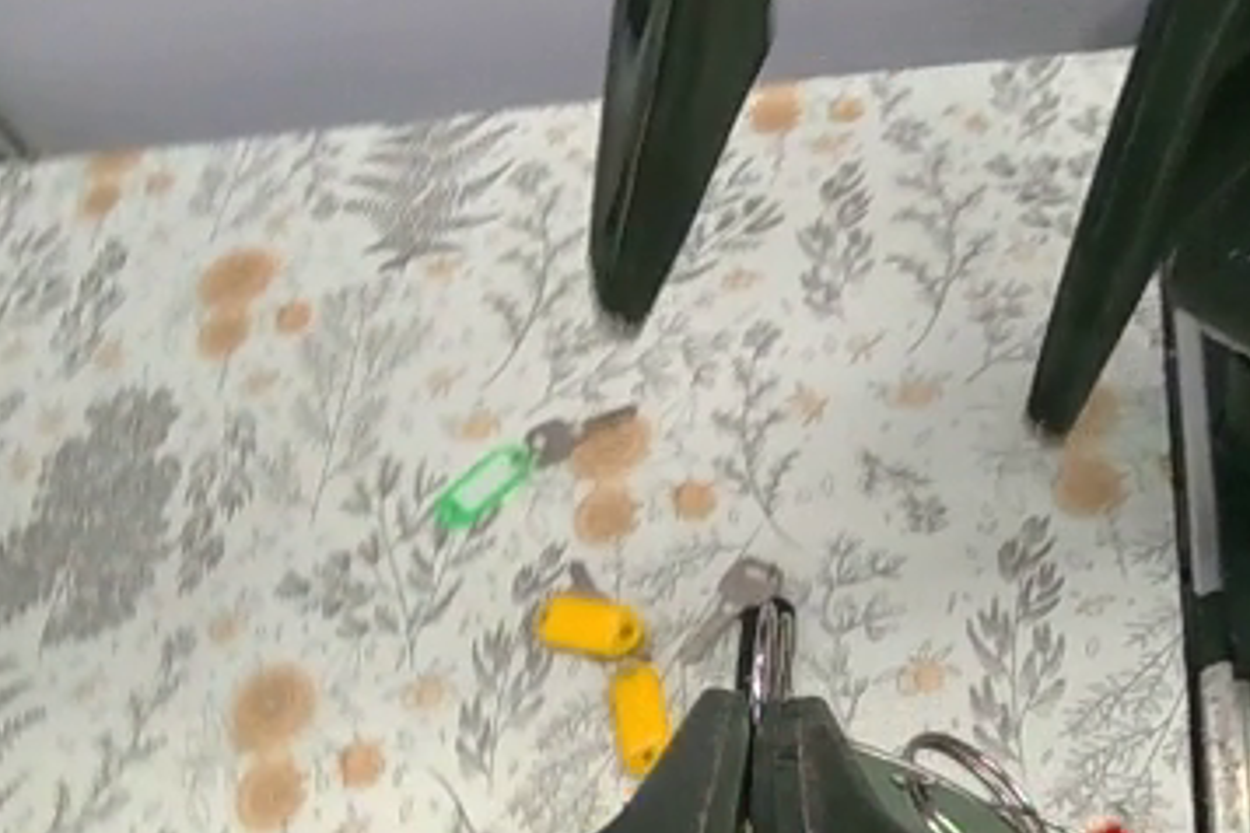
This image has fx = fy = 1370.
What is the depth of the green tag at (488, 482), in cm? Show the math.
Actual size ≈ 5.0 cm
Edge pixels: (442, 523), (527, 450)
Size in the image = √((527 - 442)² + (523 - 450)²) = 112 px
Distance = focal length × actual size / size in the image = 1370 × 5.0 / 112 = 61.2 cm
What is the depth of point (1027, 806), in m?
0.481
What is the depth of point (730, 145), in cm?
71.0
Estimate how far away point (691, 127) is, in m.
0.153
